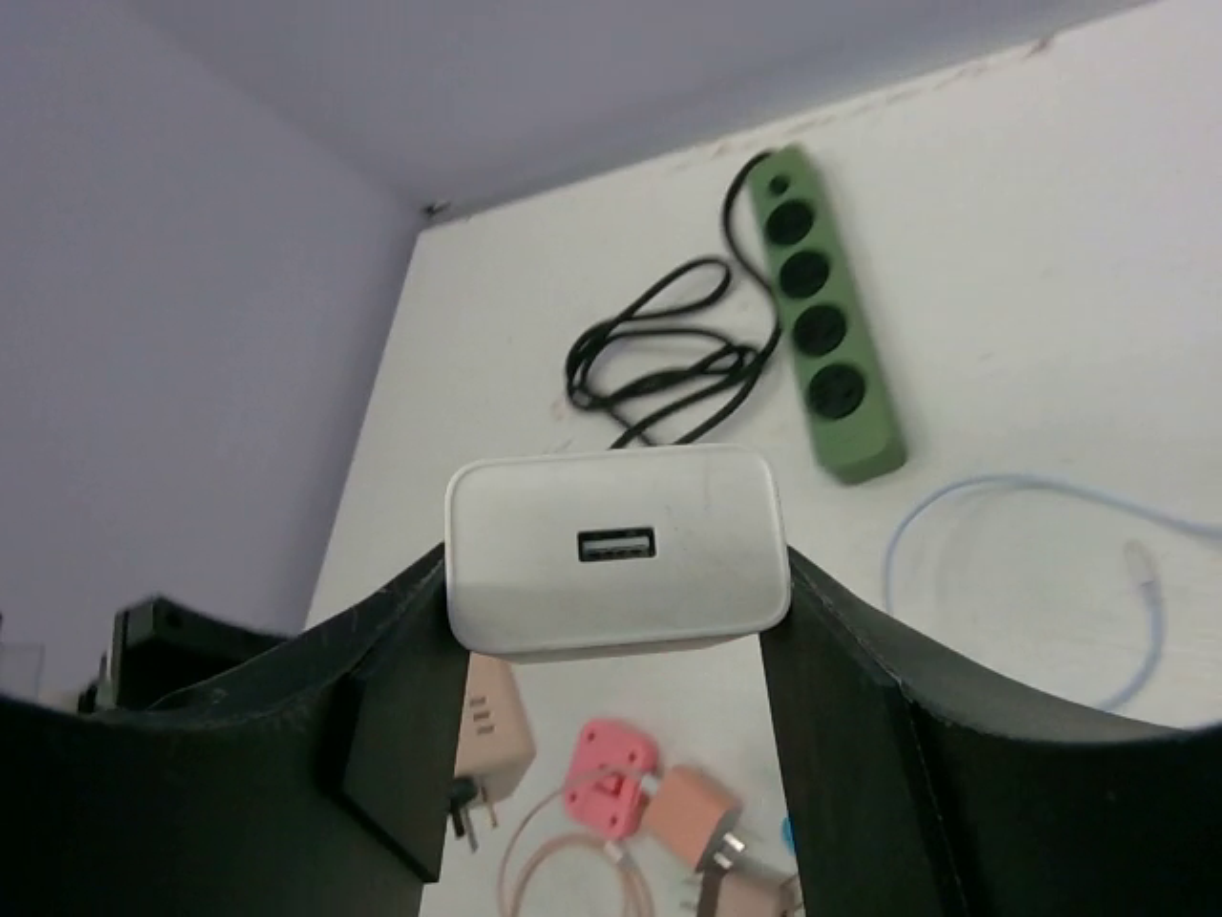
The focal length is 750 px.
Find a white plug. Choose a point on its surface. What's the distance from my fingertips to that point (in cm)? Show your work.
Where the fingertips would meet: pixel (619, 561), depth ≈ 14.9 cm
White plug: pixel (634, 549), depth ≈ 11.6 cm
Ahead = object depth − fingertip depth = 11.6 − 14.9 = -3.3 cm
Right of the fingertips ≈ 0.3 cm
Down from the fingertips ≈ -0.6 cm
Total distance = √(ahead² + right² + down²) = √((-3.3)² + 0.3² + (-0.6)²) = 3.4 cm
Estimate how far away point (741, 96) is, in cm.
60.5
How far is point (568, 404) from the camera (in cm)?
62.6
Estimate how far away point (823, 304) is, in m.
0.47
